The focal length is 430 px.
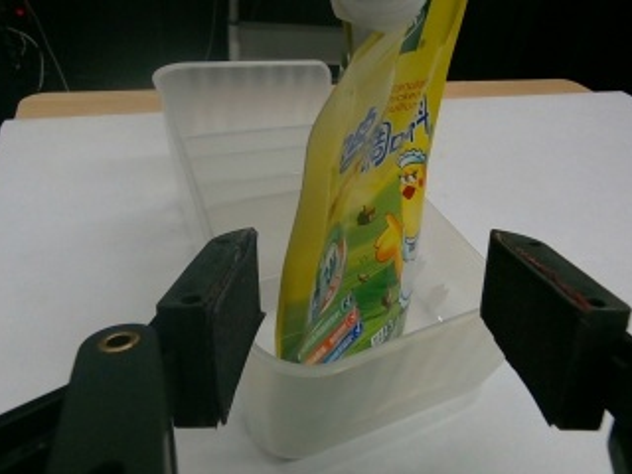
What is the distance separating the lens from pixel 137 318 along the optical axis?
0.786 feet

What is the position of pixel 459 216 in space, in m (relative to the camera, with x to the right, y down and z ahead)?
(0.116, -0.017, 0.343)

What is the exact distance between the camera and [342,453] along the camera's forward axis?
0.196 meters

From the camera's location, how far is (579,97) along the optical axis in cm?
58.4

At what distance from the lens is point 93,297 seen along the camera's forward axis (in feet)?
0.811

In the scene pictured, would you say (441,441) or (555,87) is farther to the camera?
(555,87)

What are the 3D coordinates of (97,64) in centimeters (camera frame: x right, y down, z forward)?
(-79.3, -63.0, 158.5)

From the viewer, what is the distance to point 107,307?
0.797 feet

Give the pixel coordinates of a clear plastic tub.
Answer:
(378, 390)

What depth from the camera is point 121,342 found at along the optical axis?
67 millimetres

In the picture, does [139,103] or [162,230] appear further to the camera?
[139,103]

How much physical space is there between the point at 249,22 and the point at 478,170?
1.334 m

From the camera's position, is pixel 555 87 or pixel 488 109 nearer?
pixel 488 109

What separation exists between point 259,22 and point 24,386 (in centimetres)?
152.6

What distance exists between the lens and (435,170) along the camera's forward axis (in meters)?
0.391

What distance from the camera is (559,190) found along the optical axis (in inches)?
15.39

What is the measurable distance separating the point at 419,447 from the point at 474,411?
0.124ft

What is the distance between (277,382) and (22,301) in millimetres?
175
